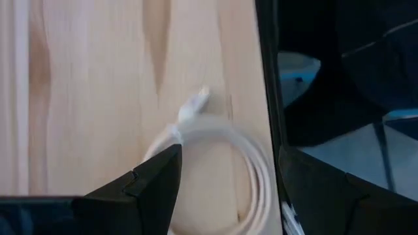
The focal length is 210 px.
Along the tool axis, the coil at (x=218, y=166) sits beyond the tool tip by 3.9 inches.
